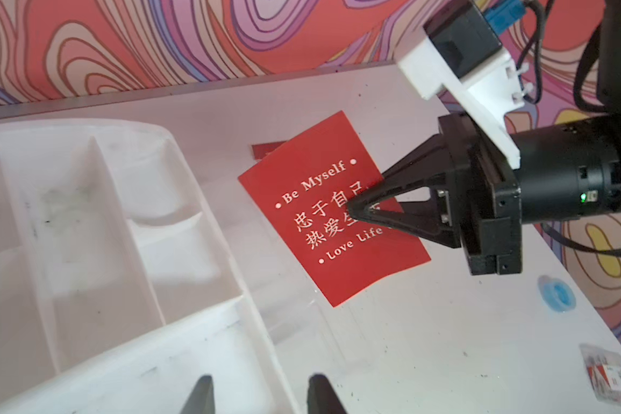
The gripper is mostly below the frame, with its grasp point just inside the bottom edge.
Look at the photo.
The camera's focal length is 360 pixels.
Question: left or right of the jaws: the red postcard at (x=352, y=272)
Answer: Right, no doubt.

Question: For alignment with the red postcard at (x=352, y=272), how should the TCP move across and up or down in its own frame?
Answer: You'd move 3.1in right and 4.3in down.

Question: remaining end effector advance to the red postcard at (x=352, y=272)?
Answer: 7.3in ahead.

